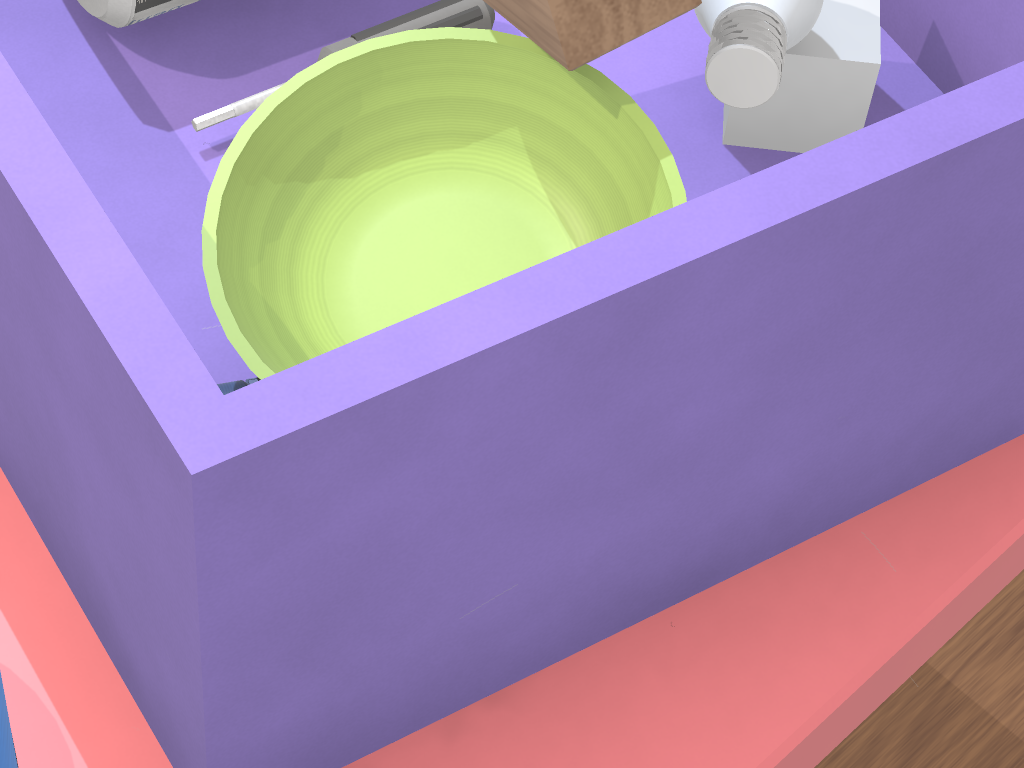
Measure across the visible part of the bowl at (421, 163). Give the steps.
Physical size ≈ 9.5 cm
Edge pixels: (202, 256), (614, 83)
Apparent size = √((614 - 202)² + (256 - 83)²) = 447 px
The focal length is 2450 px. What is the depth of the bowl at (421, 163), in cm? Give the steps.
Depth = focal length · physical size / apparent size = 2450 · 9.5 / 447 = 52.1 cm
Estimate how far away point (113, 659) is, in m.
0.493
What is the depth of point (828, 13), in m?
0.575
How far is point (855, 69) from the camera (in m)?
0.568
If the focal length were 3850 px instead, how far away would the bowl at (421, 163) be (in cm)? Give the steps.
Depth = focal length · physical size / apparent size = 3850 · 9.5 / 447 = 81.8 cm
